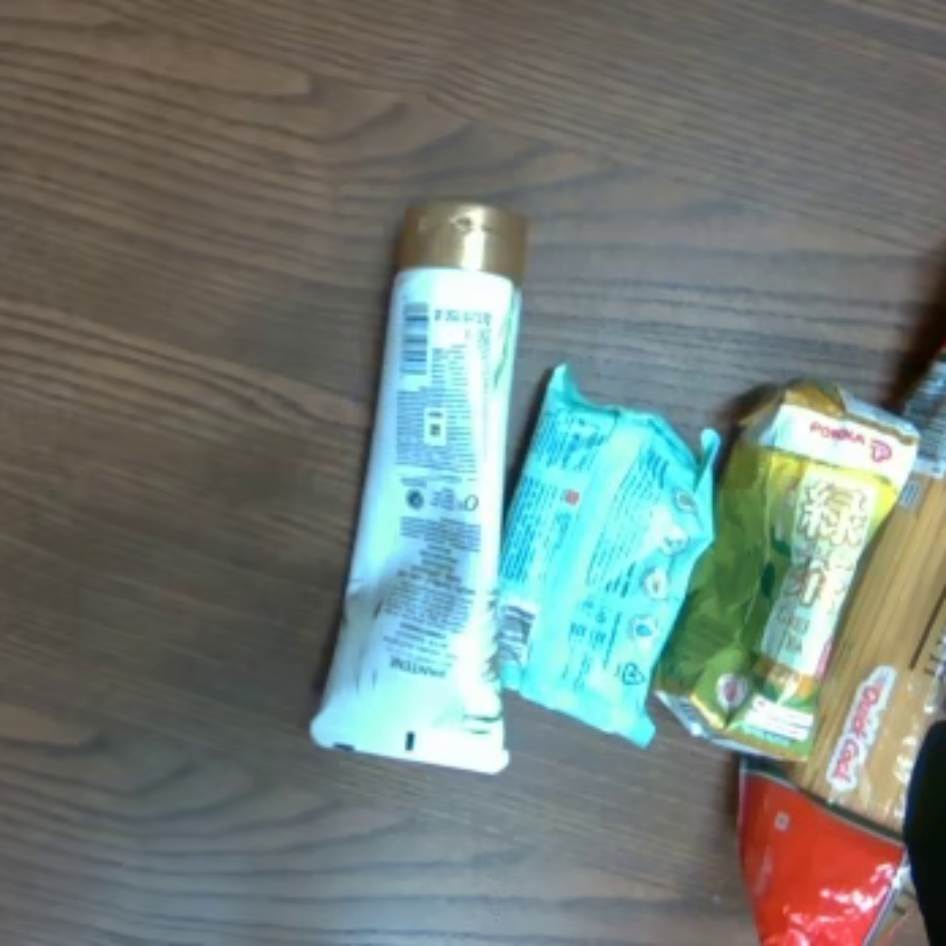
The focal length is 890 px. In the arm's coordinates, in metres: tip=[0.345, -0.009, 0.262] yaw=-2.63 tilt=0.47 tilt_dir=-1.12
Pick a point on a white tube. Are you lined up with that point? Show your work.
White tube: at (411, 691)
Where the gripper would land: (408, 557)
Error right in the picture ≈ 0.002 m
Error up in the picture ≈ -0.050 m
Picture right, in the arm's axes = (cos(yaw), sin(yaw)) = (cos(-2.63), sin(-2.63)) = (-0.872, -0.490)
Picture up, in the arm's axes = (-sin(yaw), cos(yaw)) = (0.490, -0.872)
Move = error right · picture right + error up · picture up = 0.002 · (-0.872, -0.490) + (-0.050) · (0.490, -0.872) = (-0.026, 0.043) m
Goal = tip + move = (0.345, -0.009) + (-0.026, 0.043) = (0.319, 0.034) m
Length of the move = √((-0.026)² + 0.043²) = 0.050 m
Lined up (within 0.02 m)? 0.050 ≥ 0.02, so no
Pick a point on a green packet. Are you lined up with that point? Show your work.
Green packet: at (610, 528)
Where the gripper would land: (408, 557)
Error right in the picture ≈ 0.077 m
Error up in the picture ≈ 0.011 m
Picture right, in the arm's axes = (cos(yaw), sin(yaw)) = (cos(-2.63), sin(-2.63)) = (-0.872, -0.490)
Picture up, in the arm's axes = (-sin(yaw), cos(yaw)) = (0.490, -0.872)
Move = error right · picture right + error up · picture up = 0.077 · (-0.872, -0.490) + 0.011 · (0.490, -0.872) = (-0.062, -0.047) m
Goal = tip + move = (0.345, -0.009) + (-0.062, -0.047) = (0.283, -0.056) m
Length of the move = √((-0.062)² + (-0.047)²) = 0.078 m
Lined up (within 0.02 m)? 0.078 ≥ 0.02, so no
